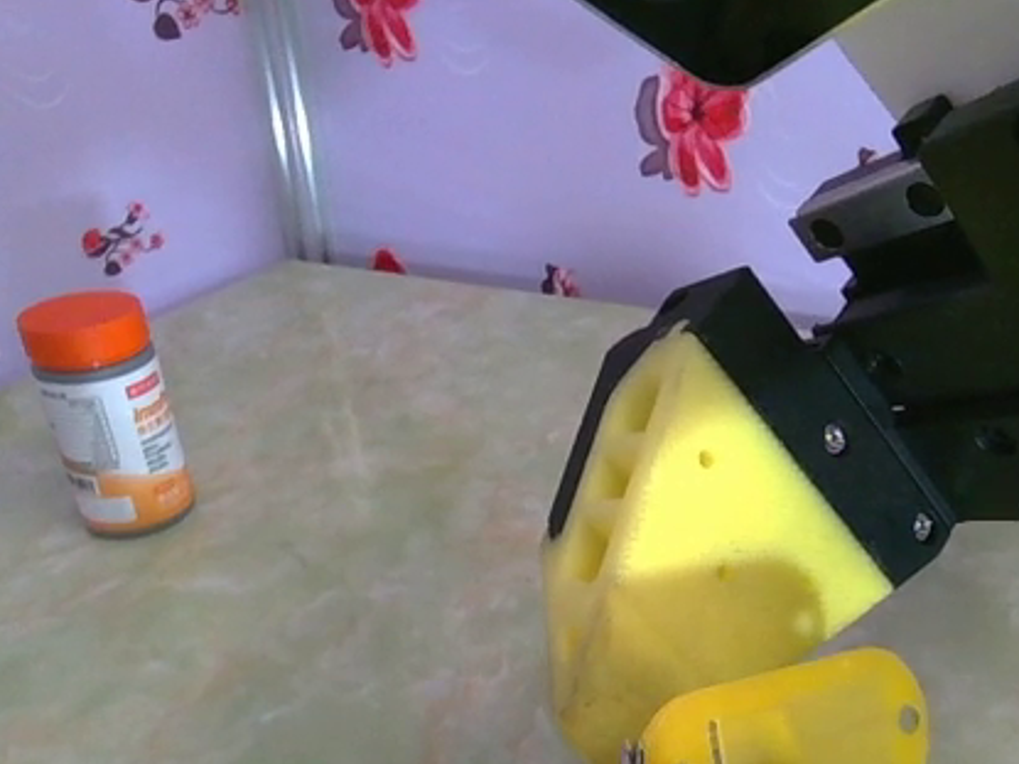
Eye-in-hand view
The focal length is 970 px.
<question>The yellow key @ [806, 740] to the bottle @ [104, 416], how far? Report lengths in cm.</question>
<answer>41.6 cm</answer>
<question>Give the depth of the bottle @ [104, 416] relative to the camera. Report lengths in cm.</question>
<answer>43.3 cm</answer>
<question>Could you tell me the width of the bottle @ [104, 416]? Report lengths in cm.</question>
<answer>5.1 cm</answer>
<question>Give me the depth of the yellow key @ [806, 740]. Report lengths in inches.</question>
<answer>4.3 in</answer>
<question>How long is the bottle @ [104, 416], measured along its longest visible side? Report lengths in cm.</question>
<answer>11.6 cm</answer>
